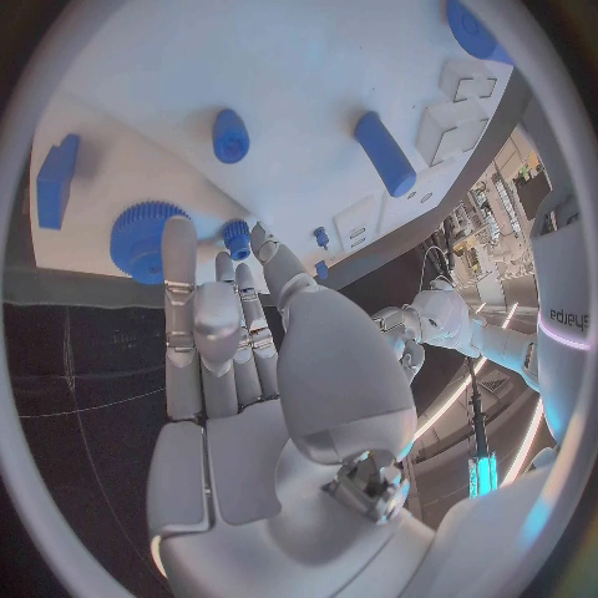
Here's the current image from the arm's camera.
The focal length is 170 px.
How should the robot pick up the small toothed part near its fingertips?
Pinch it gently between the thumb and a finger, keeping the grip steady so it doesn't slip.

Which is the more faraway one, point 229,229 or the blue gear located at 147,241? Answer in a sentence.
Point 229,229 sits farther back.

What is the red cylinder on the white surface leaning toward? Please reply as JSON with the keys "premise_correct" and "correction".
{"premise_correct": false, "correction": "The cylinder on the white surface is blue, not red."}

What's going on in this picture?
A fisheye view shows a grey robotic hand reaching toward a white surface with blue gears, pegs and other parts on it, with another robotic hand and a bright indoor space in the background.

